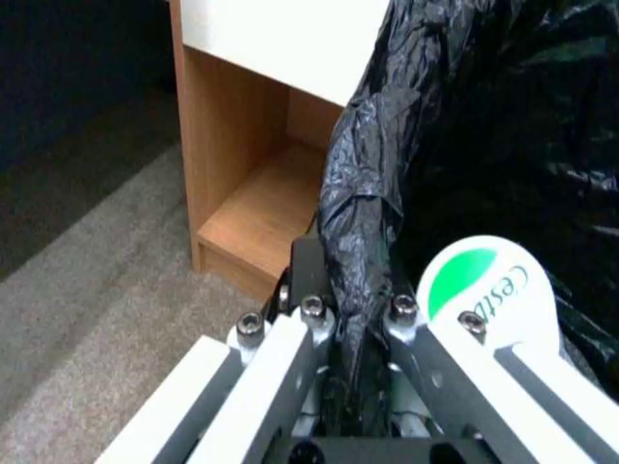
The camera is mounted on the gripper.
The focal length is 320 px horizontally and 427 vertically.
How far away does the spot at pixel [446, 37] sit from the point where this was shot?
Somewhere near 10.9 cm.
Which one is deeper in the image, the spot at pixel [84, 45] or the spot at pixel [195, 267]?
The farther one is the spot at pixel [195, 267].
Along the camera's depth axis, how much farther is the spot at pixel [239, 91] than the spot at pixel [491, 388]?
Around 41.5 cm, I think.
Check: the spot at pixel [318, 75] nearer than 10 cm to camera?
No.
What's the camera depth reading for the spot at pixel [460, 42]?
The spot at pixel [460, 42] sits about 11.3 cm away.
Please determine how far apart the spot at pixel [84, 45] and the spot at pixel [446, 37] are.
Around 42.0 cm, point to point.
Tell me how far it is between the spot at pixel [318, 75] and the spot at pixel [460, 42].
That's roughly 16.4 cm.
